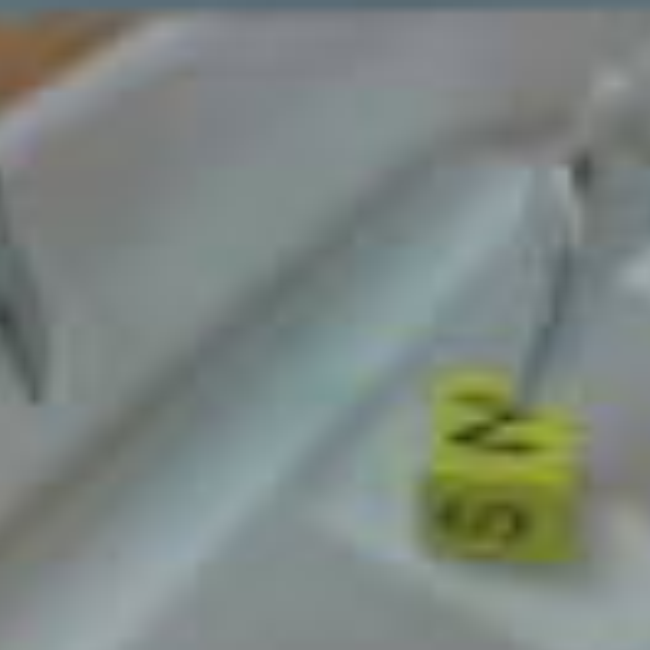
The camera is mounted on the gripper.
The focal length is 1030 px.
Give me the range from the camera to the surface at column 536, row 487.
It's 24.7 centimeters away.

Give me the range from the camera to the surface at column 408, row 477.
It's 28.8 centimeters away.

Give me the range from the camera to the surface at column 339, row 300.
It's 33.1 centimeters away.

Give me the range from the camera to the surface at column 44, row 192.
It's 24.2 centimeters away.

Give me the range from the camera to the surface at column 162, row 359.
It's 31.0 centimeters away.

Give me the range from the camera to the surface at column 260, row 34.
It's 27.8 centimeters away.

